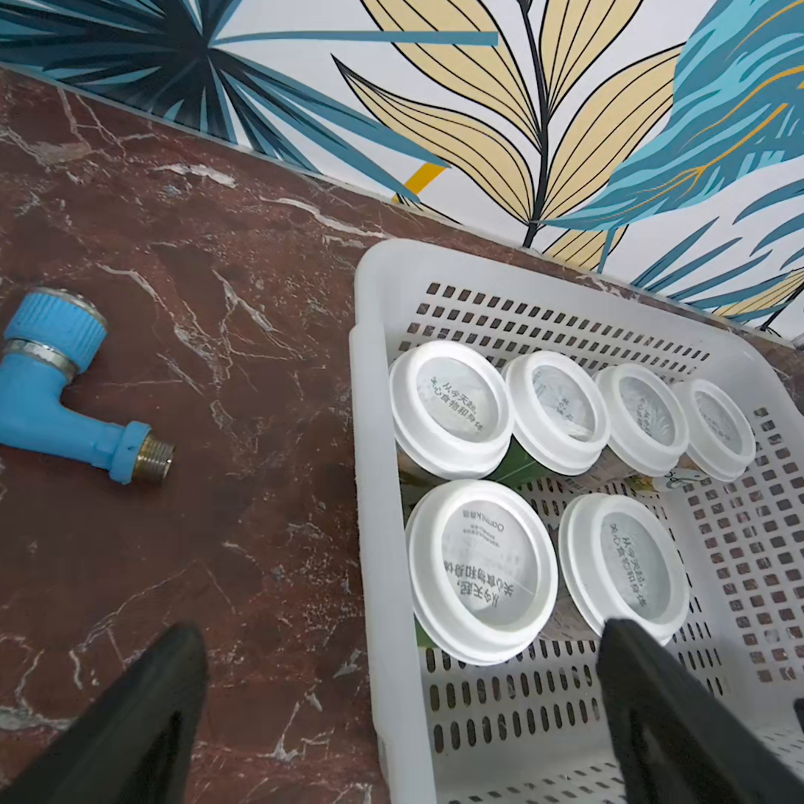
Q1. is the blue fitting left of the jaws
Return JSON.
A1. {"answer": true}

